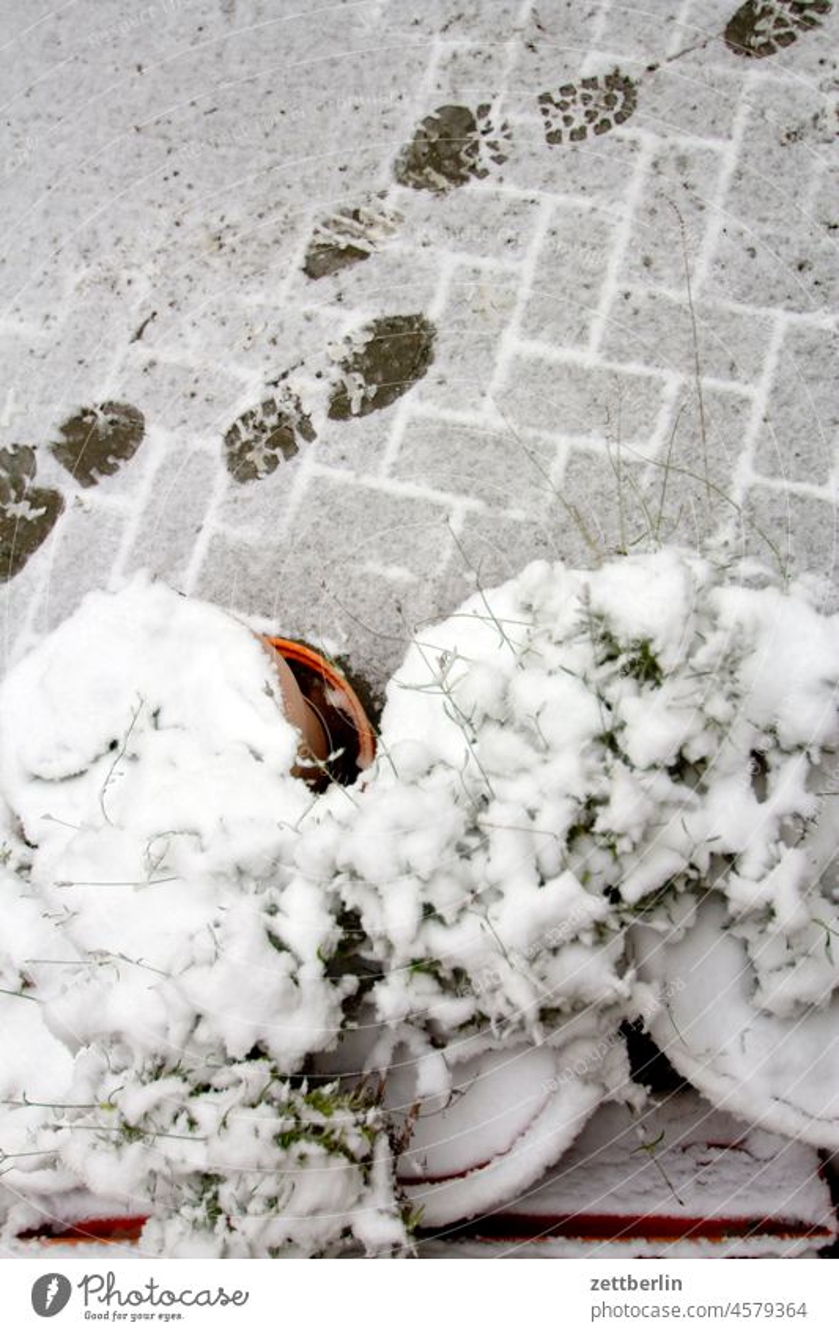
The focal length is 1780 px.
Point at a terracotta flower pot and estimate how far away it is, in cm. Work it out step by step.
Position in the image: (325, 710)
Opposite edges: (279, 636), (358, 773)
Span in pixels = √((358 - 279)² + (773 - 636)²) = 158 px
Physical span ≈ 16.8 cm
Distance from the camera = focal length · physical span / span in pixels = 1780 · 16.8 / 158 = 189.3 cm
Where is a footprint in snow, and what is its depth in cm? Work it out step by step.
Position in the image: (350, 394)
Opposite edges: (227, 465), (433, 326)
Span in pixels = √((433 - 227)² + (465 - 326)²) = 249 px
Physical span ≈ 29.6 cm
Distance from the camera = focal length · physical span / span in pixels = 1780 · 29.6 / 249 = 211.6 cm
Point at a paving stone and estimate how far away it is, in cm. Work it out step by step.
Position in the image: (580, 400)
Opposite edges: (502, 387), (657, 411)
Span in pixels = √((657 - 502)² + (411 - 387)²) = 157 px
Physical span ≈ 18.2 cm
Distance from the camera = focal length · physical span / span in pixels = 1780 · 18.2 / 157 = 206.3 cm
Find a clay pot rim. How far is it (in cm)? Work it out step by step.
Position in the image: (336, 685)
Opposite edges: (282, 636), (375, 754)
Span in pixels = √((375 - 282)² + (754 - 636)²) = 150 px
Physical span ≈ 15.7 cm
Distance from the camera = focal length · physical span / span in pixels = 1780 · 15.7 / 150 = 186.3 cm
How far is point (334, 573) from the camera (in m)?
2.082
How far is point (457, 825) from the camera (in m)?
1.586
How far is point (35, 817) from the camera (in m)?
1.780
